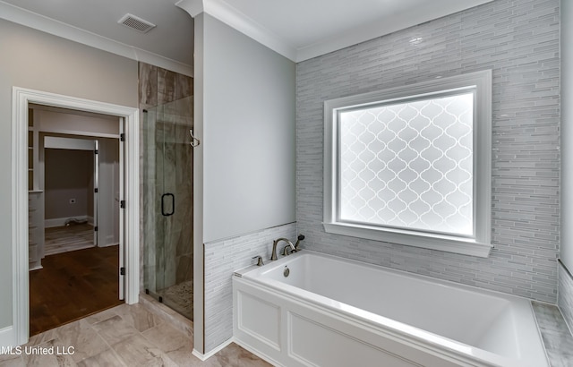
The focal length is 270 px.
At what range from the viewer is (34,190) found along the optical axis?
384cm

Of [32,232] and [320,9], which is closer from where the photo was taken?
[320,9]

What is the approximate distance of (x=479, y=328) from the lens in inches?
66.1

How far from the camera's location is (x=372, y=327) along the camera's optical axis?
1.41 metres

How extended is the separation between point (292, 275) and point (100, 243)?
406 centimetres

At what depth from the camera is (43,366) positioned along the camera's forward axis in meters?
1.79

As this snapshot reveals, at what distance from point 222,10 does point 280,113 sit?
0.93 meters

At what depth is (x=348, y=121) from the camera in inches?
97.1

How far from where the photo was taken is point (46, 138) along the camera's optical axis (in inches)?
220

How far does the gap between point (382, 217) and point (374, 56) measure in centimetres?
134

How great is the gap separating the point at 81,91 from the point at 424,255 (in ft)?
10.3

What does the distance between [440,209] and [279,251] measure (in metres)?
1.40

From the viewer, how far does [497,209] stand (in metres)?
1.74

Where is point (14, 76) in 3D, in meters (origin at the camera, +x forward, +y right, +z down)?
(2.00, -2.02, -0.80)

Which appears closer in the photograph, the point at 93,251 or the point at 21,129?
the point at 21,129

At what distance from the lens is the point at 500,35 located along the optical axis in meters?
1.71

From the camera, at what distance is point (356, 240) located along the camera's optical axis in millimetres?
2354

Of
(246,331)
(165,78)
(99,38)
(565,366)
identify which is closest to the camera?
(565,366)

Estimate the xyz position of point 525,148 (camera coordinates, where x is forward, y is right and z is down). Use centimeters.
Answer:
(163, 145, -21)

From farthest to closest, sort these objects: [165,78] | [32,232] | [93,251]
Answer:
[93,251], [32,232], [165,78]

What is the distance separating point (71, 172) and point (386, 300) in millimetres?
8023

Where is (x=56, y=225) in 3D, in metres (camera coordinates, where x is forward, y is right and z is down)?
(6.46, -5.51, 1.00)

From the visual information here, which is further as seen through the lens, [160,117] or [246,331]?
[160,117]
